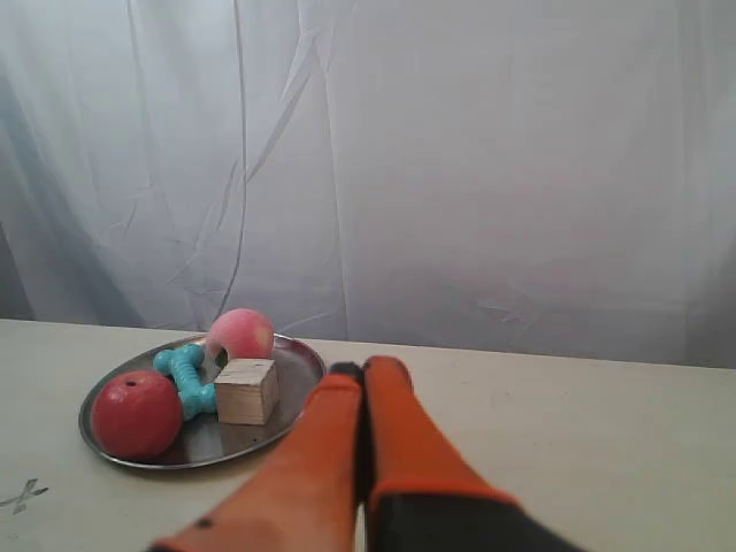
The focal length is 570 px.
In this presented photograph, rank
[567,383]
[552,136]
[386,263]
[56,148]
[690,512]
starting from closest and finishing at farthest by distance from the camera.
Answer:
[690,512], [567,383], [552,136], [386,263], [56,148]

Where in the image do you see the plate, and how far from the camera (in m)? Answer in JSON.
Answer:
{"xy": [293, 381], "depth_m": 0.666}

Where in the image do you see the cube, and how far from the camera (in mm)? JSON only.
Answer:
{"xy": [247, 392], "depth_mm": 584}

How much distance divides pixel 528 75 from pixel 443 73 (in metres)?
0.107

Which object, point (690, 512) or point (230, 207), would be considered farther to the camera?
point (230, 207)

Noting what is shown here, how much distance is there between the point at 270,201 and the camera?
0.872 meters

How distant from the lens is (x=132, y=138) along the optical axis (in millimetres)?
909

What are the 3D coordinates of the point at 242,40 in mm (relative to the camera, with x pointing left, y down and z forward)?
(176, -300, 808)

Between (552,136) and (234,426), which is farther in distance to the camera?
(552,136)

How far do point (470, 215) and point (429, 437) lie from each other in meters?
0.722

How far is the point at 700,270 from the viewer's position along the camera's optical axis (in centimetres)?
73.8

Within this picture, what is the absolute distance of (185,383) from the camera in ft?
2.083

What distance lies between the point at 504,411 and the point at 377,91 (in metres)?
0.445

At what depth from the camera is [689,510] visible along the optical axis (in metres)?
0.457

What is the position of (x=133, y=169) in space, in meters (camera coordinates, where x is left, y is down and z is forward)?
(0.377, -0.134, 0.926)

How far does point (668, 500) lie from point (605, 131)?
43.5 cm

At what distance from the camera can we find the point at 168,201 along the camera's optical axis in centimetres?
92.7

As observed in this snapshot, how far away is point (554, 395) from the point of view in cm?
61.6

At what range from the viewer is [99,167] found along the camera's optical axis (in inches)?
37.14
